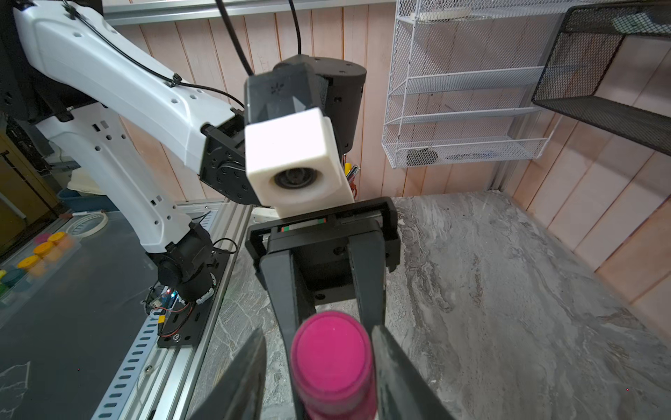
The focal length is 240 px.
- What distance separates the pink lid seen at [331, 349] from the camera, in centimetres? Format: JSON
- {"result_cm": 8.5}
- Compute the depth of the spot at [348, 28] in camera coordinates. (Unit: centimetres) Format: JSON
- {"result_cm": 51.4}
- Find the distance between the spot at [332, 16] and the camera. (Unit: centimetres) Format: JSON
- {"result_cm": 50.2}
